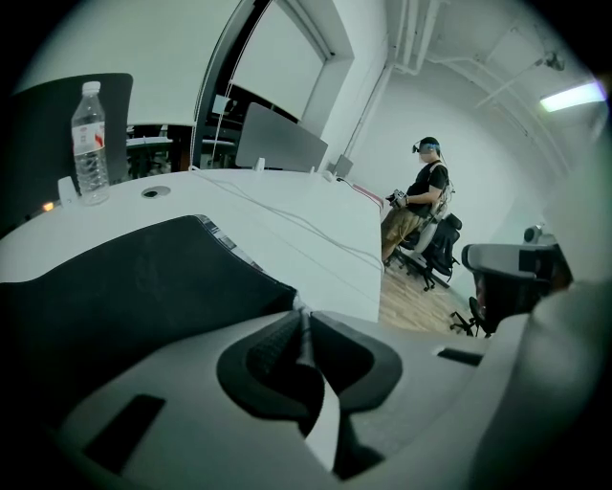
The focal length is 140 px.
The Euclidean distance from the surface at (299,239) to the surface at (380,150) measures 252 centimetres.
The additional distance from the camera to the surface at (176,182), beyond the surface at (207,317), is 15 centimetres.
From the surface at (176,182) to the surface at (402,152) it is 275 centimetres.
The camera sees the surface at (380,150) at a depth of 193 centimetres.
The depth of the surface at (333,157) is 154 centimetres.
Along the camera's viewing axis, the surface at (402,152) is 183 centimetres out.
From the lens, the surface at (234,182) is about 39 centimetres away.
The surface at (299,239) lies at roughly 28 centimetres from the camera.
